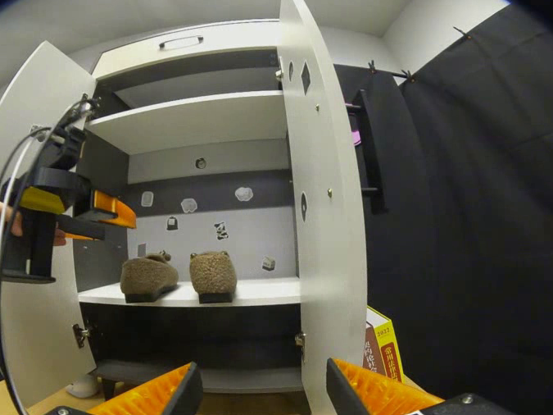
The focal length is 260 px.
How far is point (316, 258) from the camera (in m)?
0.295
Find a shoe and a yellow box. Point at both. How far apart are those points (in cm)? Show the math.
Shoe: pixel (213, 276), depth ~ 41.0 cm
Yellow box: pixel (381, 360), depth ~ 45.1 cm
Difference across the image ~ 39.6 cm
Depth difference = 45.1 - 41.0 = 4.1 cm
Total distance = sqrt(difference across the image**2 + depth difference**2) = sqrt(39.6**2 + 4.1**2) = 39.8 cm
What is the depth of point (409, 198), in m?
0.857
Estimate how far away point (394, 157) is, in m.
0.877
